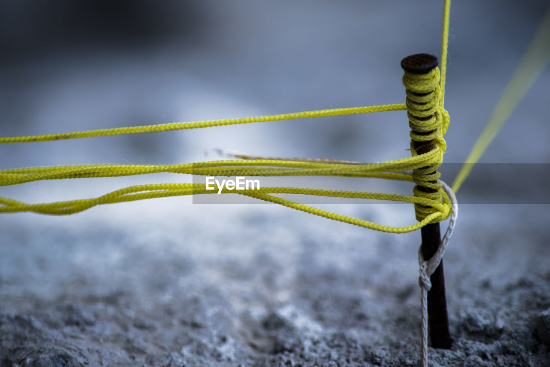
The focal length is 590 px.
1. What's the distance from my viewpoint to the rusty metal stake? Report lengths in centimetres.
16.4
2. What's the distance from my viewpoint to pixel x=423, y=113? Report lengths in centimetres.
15.0
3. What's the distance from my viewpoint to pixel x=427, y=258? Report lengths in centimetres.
16.7
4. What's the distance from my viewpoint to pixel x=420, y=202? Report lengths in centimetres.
15.9
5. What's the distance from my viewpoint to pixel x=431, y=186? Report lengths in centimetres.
15.8
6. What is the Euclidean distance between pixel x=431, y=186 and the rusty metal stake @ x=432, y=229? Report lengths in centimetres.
1.3
